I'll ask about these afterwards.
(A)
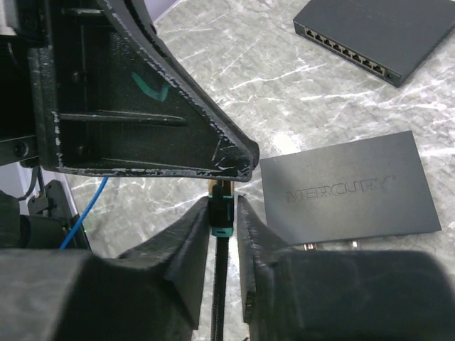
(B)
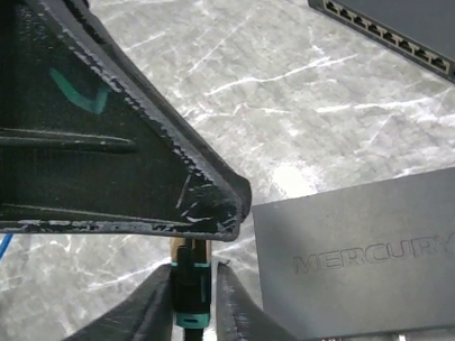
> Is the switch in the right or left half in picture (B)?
right
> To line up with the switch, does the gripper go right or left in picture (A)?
right
